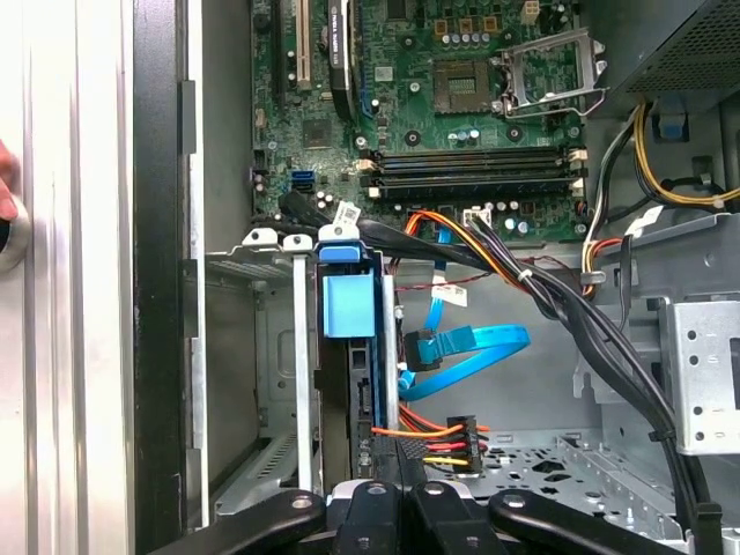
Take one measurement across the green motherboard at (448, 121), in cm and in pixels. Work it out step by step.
Real size: about 24.0 cm
Opposite edges: (254, 121), (579, 121)
Size in pixels = 579 - 254 = 325 px
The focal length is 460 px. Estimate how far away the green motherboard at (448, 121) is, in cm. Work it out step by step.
Depth = focal length * real size / size in pixels = 460 * 24.0 / 325 = 34.0 cm
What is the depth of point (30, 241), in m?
0.37
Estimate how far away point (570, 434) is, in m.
0.34
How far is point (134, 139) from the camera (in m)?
0.18
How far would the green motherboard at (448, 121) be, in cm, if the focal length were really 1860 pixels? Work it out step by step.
Depth = focal length * real size / size in pixels = 1860 * 24.0 / 325 = 137.4 cm
